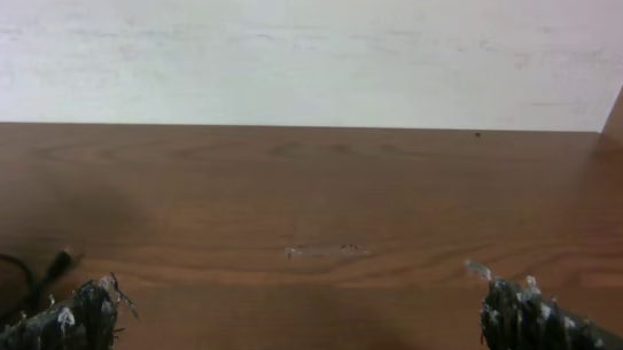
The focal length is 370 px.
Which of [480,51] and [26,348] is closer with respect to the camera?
[26,348]

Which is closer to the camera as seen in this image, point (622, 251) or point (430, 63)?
point (622, 251)

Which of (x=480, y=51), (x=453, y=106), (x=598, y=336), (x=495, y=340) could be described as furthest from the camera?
(x=453, y=106)

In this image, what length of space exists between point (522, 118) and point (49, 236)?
699mm

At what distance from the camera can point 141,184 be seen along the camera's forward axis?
1.449ft

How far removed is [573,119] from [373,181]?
420 mm

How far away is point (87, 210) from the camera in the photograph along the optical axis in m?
0.390

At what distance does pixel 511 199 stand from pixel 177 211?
394 millimetres

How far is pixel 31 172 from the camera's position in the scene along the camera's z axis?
44.6 cm

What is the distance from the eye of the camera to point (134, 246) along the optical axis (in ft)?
1.140

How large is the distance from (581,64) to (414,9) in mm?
290

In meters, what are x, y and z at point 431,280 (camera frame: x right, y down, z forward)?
(0.107, 0.094, 0.336)

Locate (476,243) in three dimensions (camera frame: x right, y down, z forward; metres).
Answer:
(0.168, 0.070, 0.386)

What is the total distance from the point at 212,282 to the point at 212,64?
1.181 feet

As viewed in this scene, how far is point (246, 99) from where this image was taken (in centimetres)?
58.7

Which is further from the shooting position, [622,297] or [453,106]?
[453,106]

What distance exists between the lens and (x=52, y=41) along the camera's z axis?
0.520 m

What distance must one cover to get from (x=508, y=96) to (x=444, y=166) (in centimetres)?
20.3

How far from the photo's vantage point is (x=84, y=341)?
0.082 meters

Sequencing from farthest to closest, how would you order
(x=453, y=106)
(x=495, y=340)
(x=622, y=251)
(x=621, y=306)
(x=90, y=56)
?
(x=453, y=106)
(x=90, y=56)
(x=622, y=251)
(x=621, y=306)
(x=495, y=340)

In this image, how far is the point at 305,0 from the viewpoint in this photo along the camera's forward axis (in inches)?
20.71

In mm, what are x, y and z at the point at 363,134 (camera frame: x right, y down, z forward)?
(82, -64, 605)

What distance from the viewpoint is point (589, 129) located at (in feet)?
2.186
